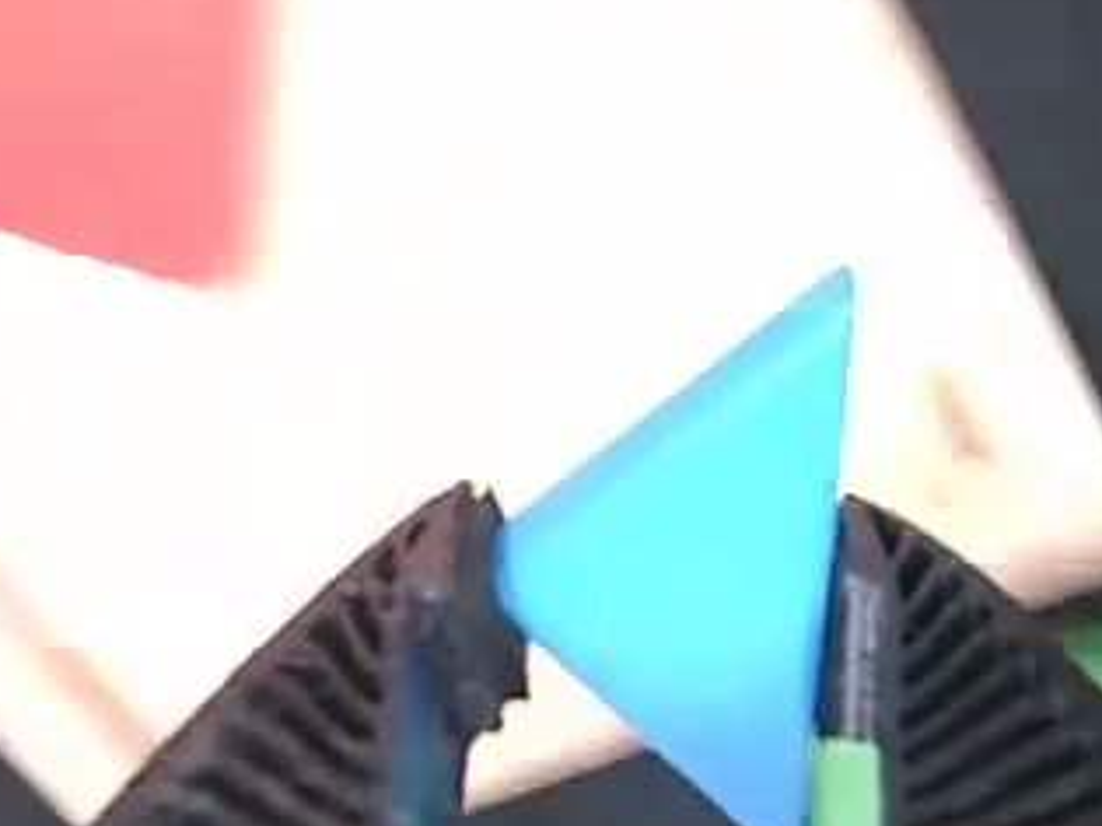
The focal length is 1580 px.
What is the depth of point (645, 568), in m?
0.12
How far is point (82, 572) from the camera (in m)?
0.17
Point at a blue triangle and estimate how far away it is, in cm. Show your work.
Location: (669, 568)
Edge pixels: (500, 539), (831, 566)
Apparent size = √((831 − 500)² + (566 − 539)²) = 332 px
Actual size ≈ 2.5 cm
Depth = focal length × actual size ÷ apparent size = 1580 × 2.5 ÷ 332 = 11.9 cm
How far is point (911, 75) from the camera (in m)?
0.14
